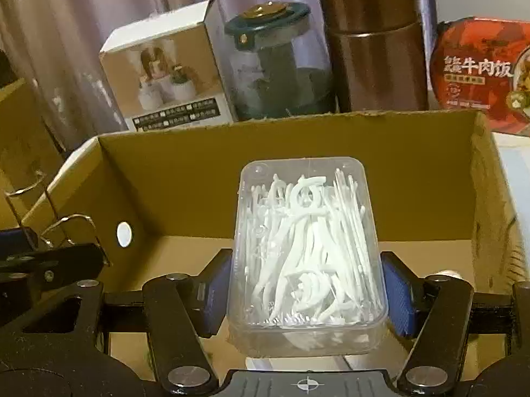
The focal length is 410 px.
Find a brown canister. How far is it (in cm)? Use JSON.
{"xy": [372, 26], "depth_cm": 40.4}
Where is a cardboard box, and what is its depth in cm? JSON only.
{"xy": [159, 65], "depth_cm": 42.3}
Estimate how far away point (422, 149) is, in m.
0.280
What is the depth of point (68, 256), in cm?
15.7
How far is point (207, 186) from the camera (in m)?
0.349
